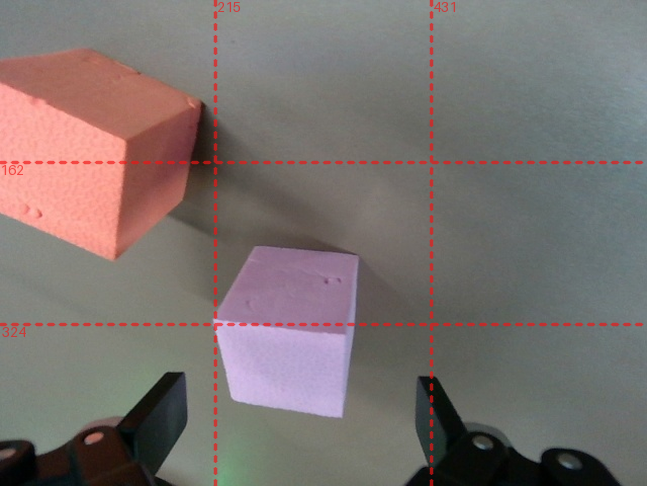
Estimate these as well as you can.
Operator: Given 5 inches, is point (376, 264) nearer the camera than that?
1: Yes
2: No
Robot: 2
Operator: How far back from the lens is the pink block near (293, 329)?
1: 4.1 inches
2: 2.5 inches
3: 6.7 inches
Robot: 3
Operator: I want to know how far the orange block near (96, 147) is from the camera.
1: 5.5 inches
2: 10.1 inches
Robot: 1
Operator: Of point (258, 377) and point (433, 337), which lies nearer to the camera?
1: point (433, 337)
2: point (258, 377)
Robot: 2
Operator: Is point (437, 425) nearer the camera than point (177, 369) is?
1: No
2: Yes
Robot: 2
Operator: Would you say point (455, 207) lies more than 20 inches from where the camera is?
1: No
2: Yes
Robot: 1
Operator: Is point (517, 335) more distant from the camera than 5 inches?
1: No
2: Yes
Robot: 2
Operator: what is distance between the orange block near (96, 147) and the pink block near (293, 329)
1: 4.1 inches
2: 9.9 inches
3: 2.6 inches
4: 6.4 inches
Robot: 1
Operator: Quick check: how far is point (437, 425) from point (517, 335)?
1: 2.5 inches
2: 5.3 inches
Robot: 2
